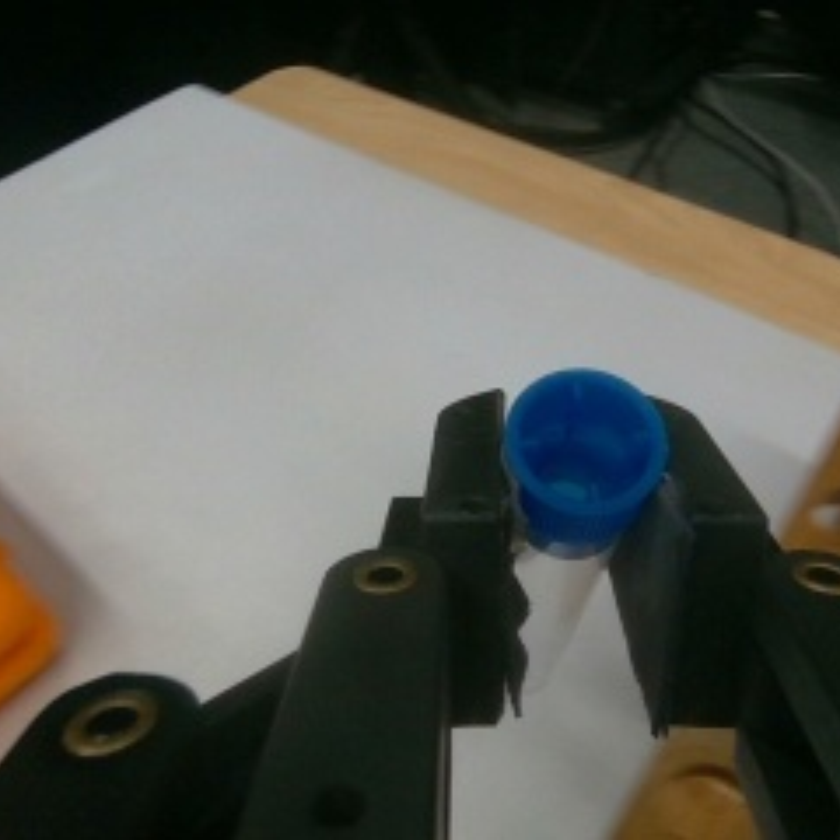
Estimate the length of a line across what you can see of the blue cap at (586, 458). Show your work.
Physical size: about 2.0 cm
Opposite edges: (586, 372), (586, 547)
Size in pixels = 547 - 372 = 175 px
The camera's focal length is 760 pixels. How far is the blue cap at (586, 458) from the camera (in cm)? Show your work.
Distance from the camera = focal length * physical size / size in pixels = 760 * 2.0 / 175 = 8.7 cm
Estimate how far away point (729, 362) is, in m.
0.362
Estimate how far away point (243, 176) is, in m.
0.489
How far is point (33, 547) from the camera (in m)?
0.313
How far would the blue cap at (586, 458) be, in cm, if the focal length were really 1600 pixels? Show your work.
Distance from the camera = focal length * physical size / size in pixels = 1600 * 2.0 / 175 = 18.3 cm
